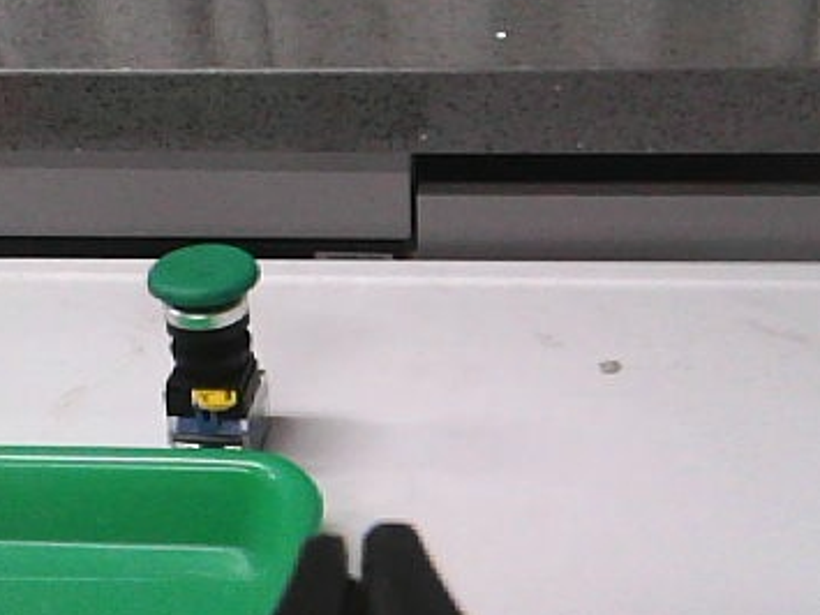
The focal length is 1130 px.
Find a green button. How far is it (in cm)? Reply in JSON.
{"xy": [204, 276], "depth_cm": 38.3}
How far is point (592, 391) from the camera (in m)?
0.45
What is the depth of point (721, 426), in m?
0.43
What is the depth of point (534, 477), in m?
0.41
